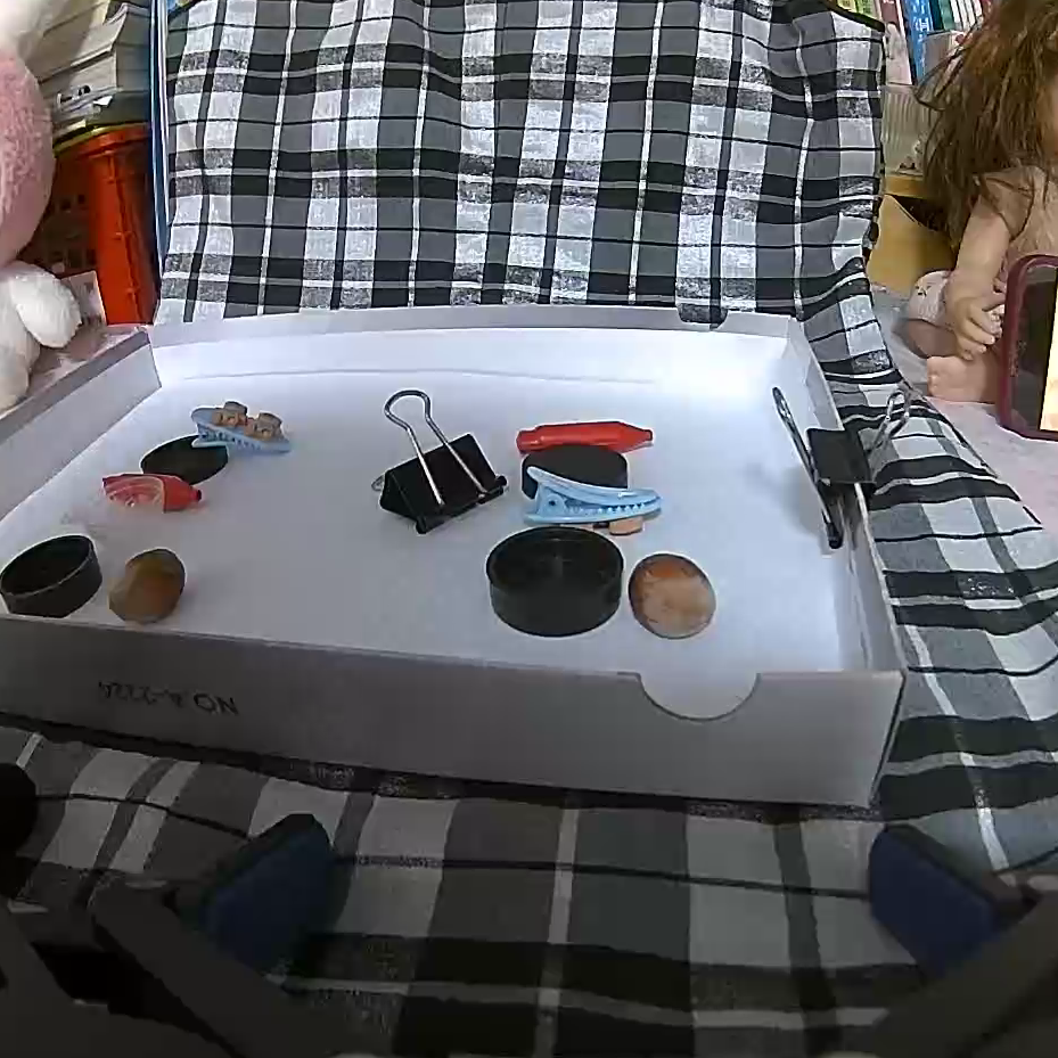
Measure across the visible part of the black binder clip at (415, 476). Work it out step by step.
Real size ≈ 3.0 cm
Edges: (385, 509), (451, 440)
Size in the image = √((451 - 385)² + (509 - 440)²) = 95 px
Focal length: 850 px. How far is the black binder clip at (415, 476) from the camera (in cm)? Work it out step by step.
Distance = focal length · real size / size in the image = 850 · 3.0 / 95 = 26.8 cm
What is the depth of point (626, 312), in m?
0.336
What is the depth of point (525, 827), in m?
0.161
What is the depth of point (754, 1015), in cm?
13.1
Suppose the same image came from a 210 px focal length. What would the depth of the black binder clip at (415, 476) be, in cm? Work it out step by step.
Distance = focal length · real size / size in the image = 210 · 3.0 / 95 = 6.6 cm
